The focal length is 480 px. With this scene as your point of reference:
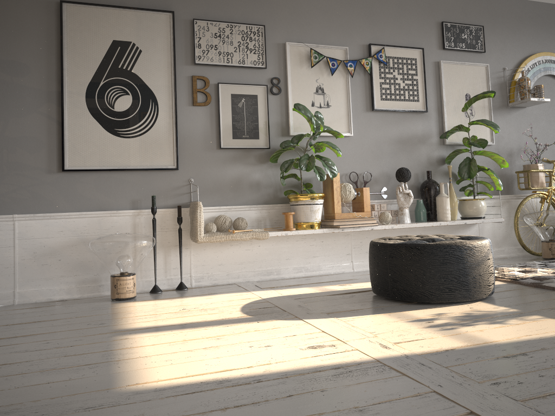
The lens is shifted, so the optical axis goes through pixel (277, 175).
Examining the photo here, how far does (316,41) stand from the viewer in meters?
4.15

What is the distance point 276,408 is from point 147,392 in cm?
45

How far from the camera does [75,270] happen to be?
11.1 feet

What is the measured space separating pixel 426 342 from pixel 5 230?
9.13 feet

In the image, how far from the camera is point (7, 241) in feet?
10.6

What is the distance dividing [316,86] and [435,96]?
1.24 metres

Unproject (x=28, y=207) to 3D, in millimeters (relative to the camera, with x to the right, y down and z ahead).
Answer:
(-1715, 224, 3302)

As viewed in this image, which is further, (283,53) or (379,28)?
(379,28)

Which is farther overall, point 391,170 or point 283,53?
point 391,170

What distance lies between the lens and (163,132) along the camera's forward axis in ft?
11.9

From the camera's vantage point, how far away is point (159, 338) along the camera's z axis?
7.14ft

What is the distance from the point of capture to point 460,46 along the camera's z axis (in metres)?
4.64

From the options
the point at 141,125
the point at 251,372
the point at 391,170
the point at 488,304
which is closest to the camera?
the point at 251,372

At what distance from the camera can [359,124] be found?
4227 millimetres

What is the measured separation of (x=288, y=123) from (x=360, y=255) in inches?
50.9

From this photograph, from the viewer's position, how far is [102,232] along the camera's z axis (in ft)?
11.3

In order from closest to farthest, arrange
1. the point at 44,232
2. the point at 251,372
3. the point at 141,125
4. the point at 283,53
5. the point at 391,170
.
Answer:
1. the point at 251,372
2. the point at 44,232
3. the point at 141,125
4. the point at 283,53
5. the point at 391,170

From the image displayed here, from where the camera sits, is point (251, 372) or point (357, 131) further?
point (357, 131)

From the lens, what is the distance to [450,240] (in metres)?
2.70

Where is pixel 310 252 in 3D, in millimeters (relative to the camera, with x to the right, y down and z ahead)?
(276, 638, 3975)

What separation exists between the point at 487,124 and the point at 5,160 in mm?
3848

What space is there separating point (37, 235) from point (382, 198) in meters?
2.76

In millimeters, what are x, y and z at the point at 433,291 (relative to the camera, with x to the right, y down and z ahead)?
(851, 634, 2609)
